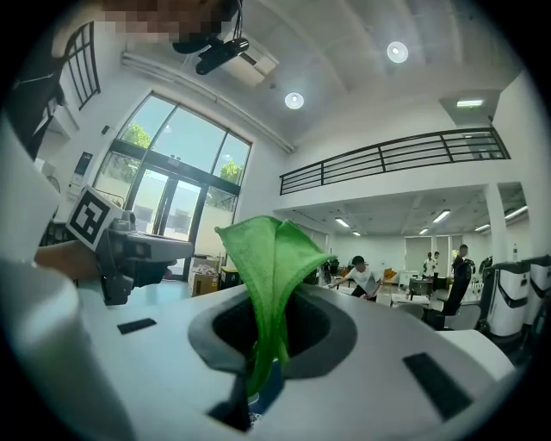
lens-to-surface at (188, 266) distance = 2.56 m
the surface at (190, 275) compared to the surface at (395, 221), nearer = the surface at (190, 275)
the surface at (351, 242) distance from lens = 6.34 m
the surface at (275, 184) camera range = 4.19 m
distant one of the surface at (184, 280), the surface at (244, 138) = the surface at (244, 138)
